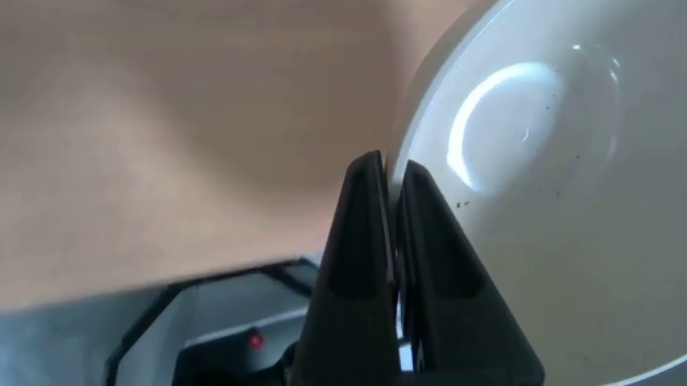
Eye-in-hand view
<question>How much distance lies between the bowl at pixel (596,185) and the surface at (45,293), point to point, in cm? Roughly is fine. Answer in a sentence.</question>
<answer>Between the bowl at pixel (596,185) and the surface at (45,293), the distance is 20cm.</answer>
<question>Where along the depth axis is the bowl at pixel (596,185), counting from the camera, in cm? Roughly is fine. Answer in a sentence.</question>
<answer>The z-distance from the camera to the bowl at pixel (596,185) is 17cm.</answer>
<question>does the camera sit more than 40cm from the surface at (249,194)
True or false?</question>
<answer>False</answer>
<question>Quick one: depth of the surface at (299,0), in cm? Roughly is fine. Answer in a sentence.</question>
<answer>In this image, the depth of the surface at (299,0) is roughly 19cm.</answer>
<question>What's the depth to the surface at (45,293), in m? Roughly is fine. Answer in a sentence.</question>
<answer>In this image, the depth of the surface at (45,293) is roughly 0.14m.</answer>
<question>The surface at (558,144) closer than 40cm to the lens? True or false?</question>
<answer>True</answer>
